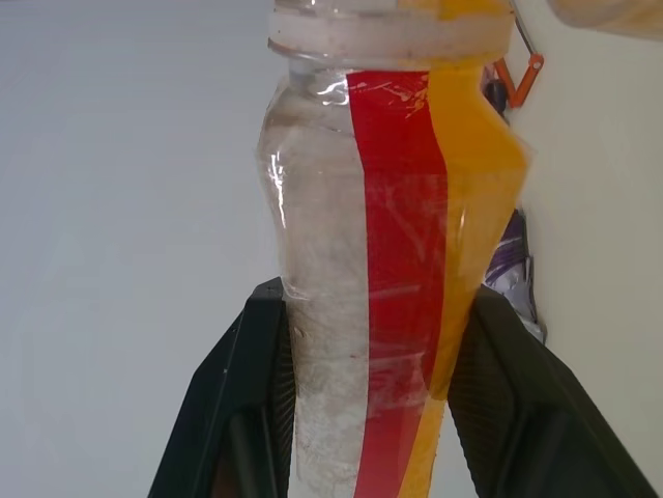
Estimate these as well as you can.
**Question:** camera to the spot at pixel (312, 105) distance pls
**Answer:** 6.7cm.

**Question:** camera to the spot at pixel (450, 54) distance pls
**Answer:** 6.1cm.

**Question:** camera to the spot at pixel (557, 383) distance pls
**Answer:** 6.3cm.

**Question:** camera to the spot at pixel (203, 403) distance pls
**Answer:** 6.2cm.

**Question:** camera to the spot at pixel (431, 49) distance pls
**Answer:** 6.0cm.

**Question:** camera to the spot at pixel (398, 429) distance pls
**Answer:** 8.4cm.

